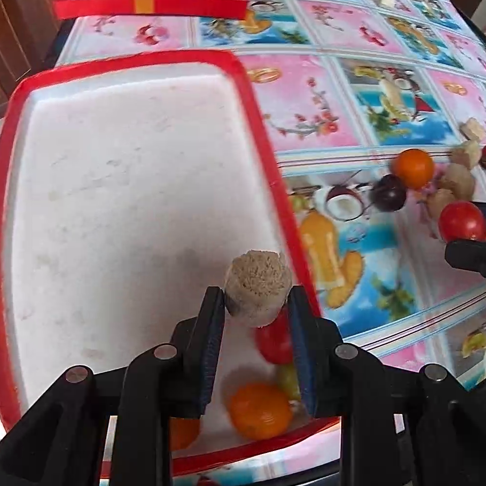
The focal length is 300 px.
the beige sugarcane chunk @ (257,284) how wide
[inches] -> 1.0 in
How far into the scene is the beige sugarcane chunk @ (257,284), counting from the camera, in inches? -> 4.3 in
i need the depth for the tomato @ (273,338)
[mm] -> 154 mm
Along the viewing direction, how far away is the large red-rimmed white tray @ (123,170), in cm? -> 20.1 cm
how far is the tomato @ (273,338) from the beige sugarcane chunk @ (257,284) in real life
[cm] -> 6.2 cm
